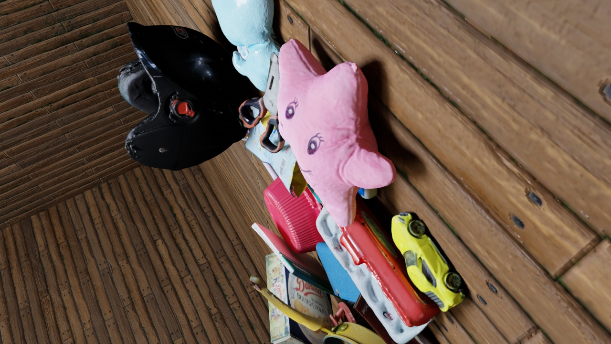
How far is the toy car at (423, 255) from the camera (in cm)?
44.1
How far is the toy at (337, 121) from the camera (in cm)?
43.7
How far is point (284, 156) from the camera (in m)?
0.714
